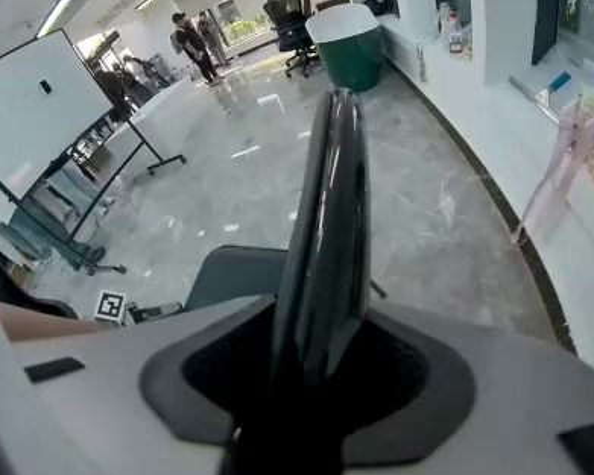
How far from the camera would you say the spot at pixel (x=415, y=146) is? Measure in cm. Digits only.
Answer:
114.3
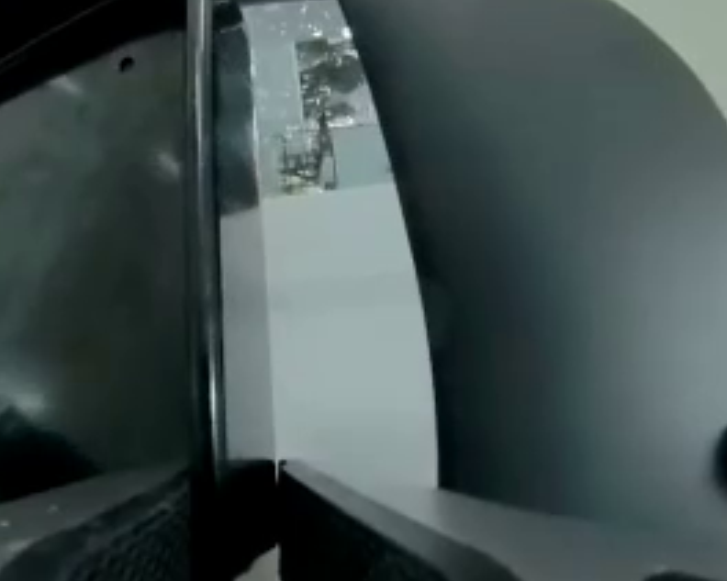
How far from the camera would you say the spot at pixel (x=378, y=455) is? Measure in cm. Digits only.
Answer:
44.0
